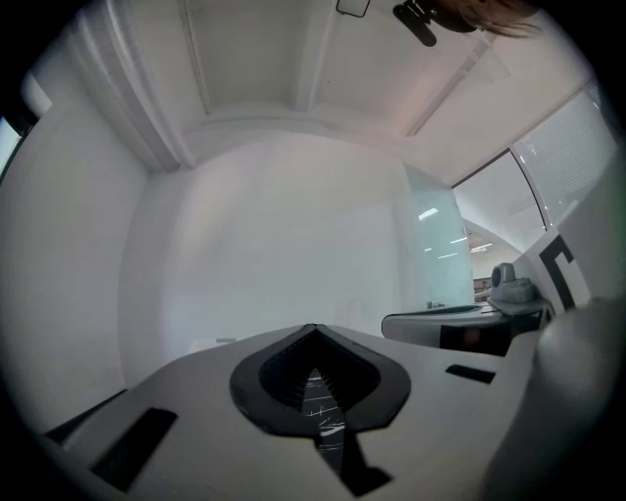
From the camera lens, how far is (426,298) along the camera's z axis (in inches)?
38.94

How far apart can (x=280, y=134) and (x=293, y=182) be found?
0.588m

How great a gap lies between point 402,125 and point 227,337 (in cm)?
314.7

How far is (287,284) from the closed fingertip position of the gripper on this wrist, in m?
0.774

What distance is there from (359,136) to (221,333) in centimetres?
231.3

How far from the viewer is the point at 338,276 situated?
91.6cm

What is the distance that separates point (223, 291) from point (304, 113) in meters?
2.100

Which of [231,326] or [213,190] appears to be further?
[213,190]

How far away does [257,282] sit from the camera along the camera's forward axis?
828 mm

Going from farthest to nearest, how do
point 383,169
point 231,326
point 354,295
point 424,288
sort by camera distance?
1. point 383,169
2. point 424,288
3. point 354,295
4. point 231,326

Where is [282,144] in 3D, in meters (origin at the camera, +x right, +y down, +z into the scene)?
(-0.264, -0.916, 1.095)

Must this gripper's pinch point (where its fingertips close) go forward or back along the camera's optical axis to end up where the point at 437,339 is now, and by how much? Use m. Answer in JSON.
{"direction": "back", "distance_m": 0.028}

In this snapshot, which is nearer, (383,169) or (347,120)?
(383,169)

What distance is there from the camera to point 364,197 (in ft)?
3.583

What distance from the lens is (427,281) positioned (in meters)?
1.026

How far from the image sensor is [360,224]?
3.376 feet

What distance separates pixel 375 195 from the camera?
1.117 meters

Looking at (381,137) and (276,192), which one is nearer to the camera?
(276,192)

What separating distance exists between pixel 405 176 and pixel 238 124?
185.9cm

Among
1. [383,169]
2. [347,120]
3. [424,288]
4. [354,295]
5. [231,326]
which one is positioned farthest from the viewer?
[347,120]

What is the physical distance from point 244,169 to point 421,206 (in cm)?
156.5

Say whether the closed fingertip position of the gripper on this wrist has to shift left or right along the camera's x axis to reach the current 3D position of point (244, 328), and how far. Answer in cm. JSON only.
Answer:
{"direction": "left", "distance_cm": 40.6}

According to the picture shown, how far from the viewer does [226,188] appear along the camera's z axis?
92.5 cm

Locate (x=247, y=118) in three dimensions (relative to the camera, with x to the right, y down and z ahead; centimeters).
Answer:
(-74.5, -151.8, 127.9)

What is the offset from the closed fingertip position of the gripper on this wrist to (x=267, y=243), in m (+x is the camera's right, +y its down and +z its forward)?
(-0.288, -0.101, 0.779)

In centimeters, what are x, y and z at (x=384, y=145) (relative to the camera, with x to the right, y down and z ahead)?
(93.0, -137.0, 156.5)

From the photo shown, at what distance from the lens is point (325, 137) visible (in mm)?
1196
